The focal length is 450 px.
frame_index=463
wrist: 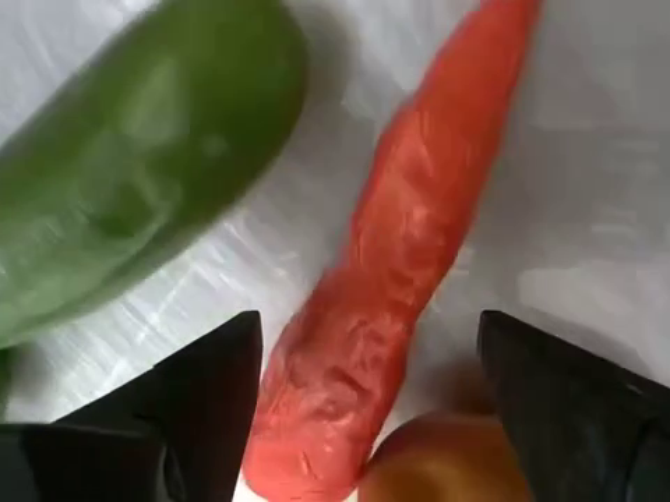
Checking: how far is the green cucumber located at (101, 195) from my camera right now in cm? 10.0 centimetres
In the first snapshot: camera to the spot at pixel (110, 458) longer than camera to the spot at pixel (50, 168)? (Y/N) N
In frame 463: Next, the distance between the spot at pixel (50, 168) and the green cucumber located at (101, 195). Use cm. 1.3 centimetres
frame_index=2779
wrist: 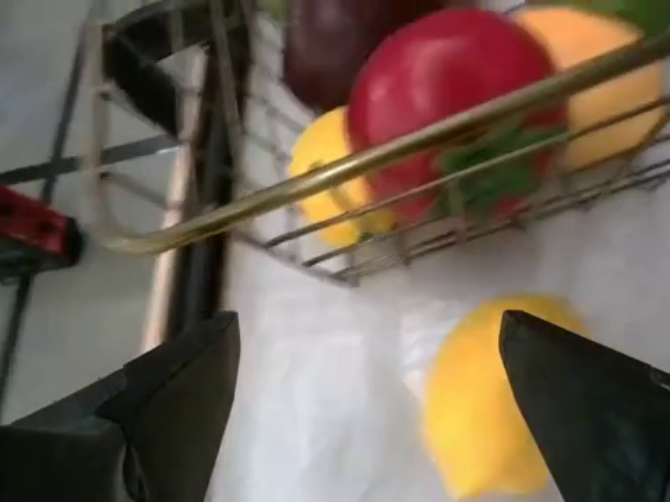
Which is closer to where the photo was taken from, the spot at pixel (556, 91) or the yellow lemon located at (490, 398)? the spot at pixel (556, 91)
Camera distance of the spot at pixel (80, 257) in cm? 145.1 centimetres
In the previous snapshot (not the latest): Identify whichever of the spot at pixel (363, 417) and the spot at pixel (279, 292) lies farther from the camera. the spot at pixel (279, 292)
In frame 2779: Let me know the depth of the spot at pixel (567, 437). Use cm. 8.1 centimetres
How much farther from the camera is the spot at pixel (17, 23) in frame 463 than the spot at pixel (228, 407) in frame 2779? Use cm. 3.0 centimetres
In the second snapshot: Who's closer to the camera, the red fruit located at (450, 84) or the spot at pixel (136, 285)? the red fruit located at (450, 84)
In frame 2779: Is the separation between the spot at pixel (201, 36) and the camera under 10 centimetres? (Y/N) N
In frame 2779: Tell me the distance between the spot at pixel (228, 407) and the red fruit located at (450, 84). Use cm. 9.7 centimetres
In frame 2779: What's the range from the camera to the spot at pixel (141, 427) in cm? 6.2 centimetres
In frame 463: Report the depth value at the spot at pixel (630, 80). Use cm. 10.2 centimetres
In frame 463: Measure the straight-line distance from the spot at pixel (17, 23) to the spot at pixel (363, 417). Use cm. 14.6 centimetres
